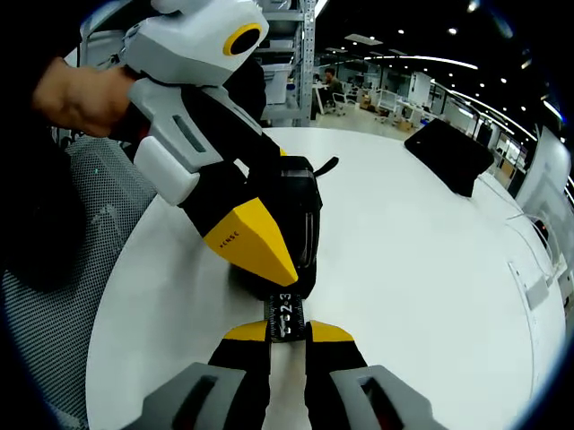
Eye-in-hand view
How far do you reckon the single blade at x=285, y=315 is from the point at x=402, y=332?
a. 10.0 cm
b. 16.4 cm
a.
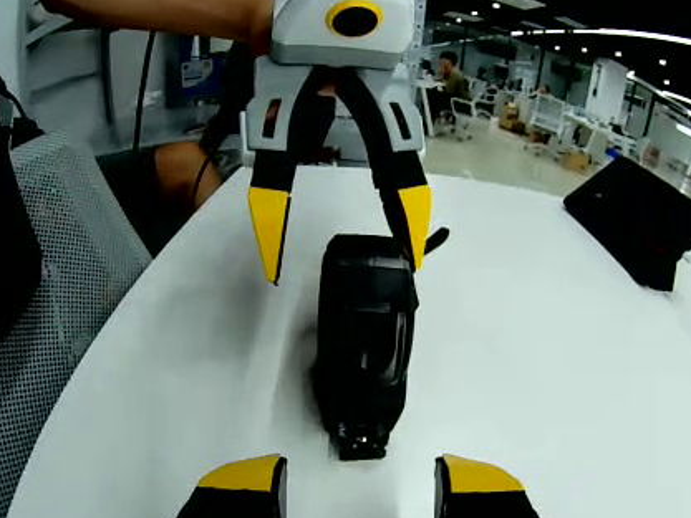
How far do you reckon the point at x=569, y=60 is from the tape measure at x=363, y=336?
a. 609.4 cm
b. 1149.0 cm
a.
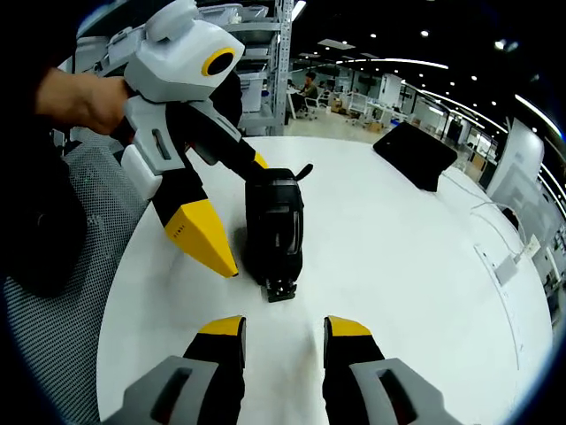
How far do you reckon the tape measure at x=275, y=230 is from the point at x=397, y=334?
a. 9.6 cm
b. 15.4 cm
b.
